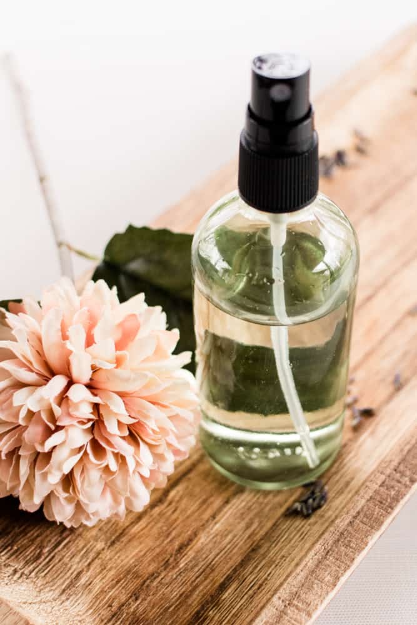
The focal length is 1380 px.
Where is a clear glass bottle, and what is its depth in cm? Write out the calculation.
Pixel: (274, 332)
Endpoints: (264, 57), (271, 489)
Span in pixels = √((271 - 264)² + (489 - 57)²) = 432 px
True span ≈ 13.4 cm
Distance = focal length · true span / span in pixels = 1380 · 13.4 / 432 = 42.8 cm
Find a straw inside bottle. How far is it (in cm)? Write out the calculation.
Pixel: (283, 342)
Endpoints: (270, 215), (309, 466)
Span in pixels = √((309 - 270)² + (466 - 215)²) = 254 px
True span ≈ 7.9 cm
Distance = focal length · true span / span in pixels = 1380 · 7.9 / 254 = 42.9 cm
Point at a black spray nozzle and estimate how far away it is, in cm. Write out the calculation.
Pixel: (279, 136)
Endpoints: (277, 211), (281, 54)
Span in pixels = √((281 - 277)² + (211 - 54)²) = 157 px
True span ≈ 4.3 cm
Distance = focal length · true span / span in pixels = 1380 · 4.3 / 157 = 37.8 cm
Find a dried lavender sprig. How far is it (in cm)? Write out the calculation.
Pixel: (309, 500)
Endpoints: (286, 515), (325, 486)
Span in pixels = √((325 - 286)² + (515 - 486)²) = 49 px
True span ≈ 1.6 cm
Distance = focal length · true span / span in pixels = 1380 · 1.6 / 49 = 45.1 cm
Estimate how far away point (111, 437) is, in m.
0.404
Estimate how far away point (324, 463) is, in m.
0.462
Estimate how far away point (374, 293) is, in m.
0.520
